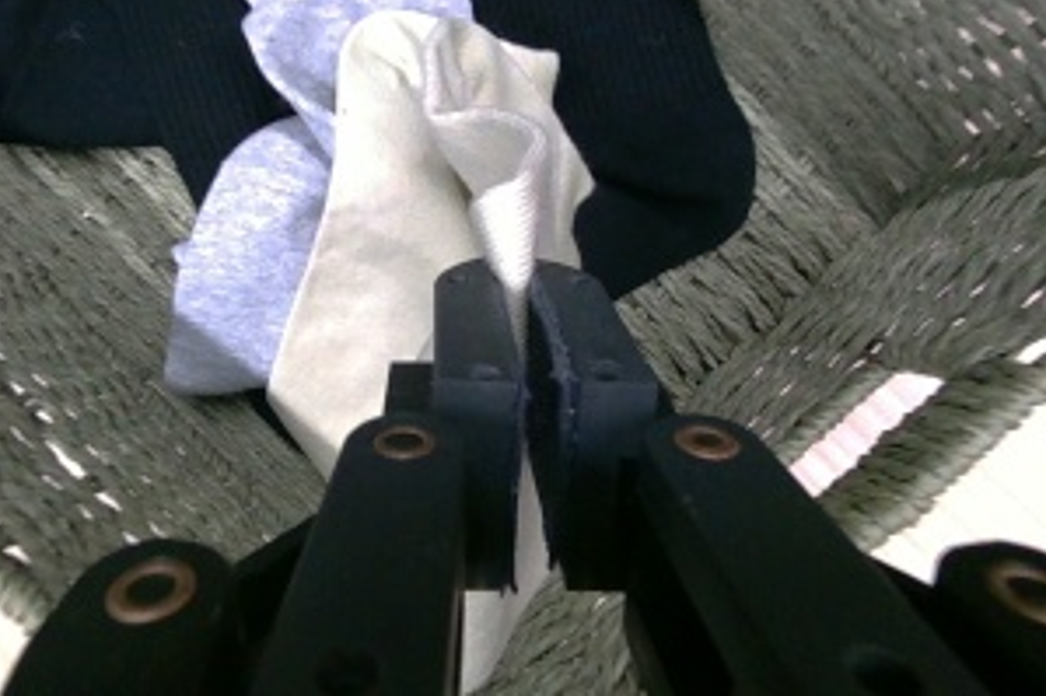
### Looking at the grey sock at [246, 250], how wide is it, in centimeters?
3

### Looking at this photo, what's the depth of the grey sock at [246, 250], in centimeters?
22

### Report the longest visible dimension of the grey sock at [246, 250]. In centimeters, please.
9

